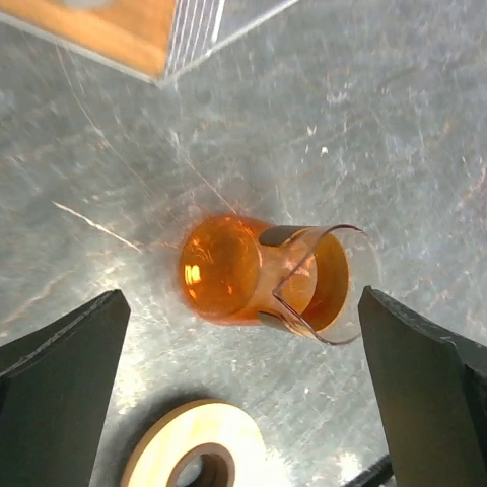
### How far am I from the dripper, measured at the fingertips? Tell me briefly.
212 mm from the fingertips.

